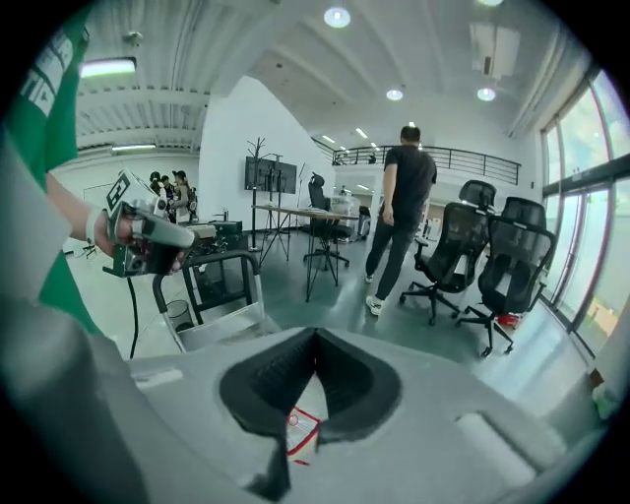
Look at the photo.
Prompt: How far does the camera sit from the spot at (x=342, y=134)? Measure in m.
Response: about 5.77 m

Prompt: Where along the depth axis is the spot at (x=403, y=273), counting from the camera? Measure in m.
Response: about 2.08 m

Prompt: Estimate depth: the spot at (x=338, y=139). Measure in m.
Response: about 6.04 m

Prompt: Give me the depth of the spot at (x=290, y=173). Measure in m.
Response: about 3.22 m

